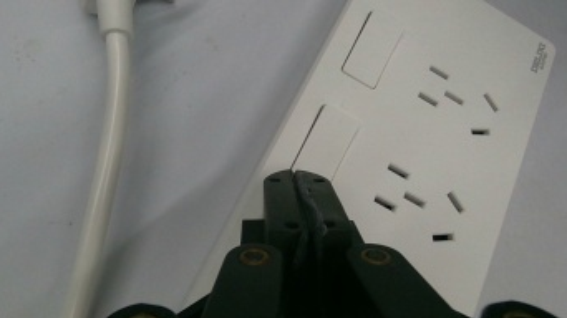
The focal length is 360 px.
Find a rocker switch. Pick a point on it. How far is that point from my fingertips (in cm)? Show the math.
Where the fingertips would meet: at (300, 205), depth ≈ 11.2 cm
Rocker switch: at (324, 139), depth ≈ 12.0 cm
Ahead = object depth - fingertip depth = 12.0 - 11.2 = 0.8 cm
Right of the fingertips ≈ 0.8 cm
Down from the fingertips ≈ -2.2 cm
Distance = √(ahead² + right² + down²) = √(0.8² + 0.8² + (-2.2)²) = 2.5 cm
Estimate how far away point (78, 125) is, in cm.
12.8
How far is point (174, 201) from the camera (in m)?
0.130
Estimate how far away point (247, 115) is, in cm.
14.1
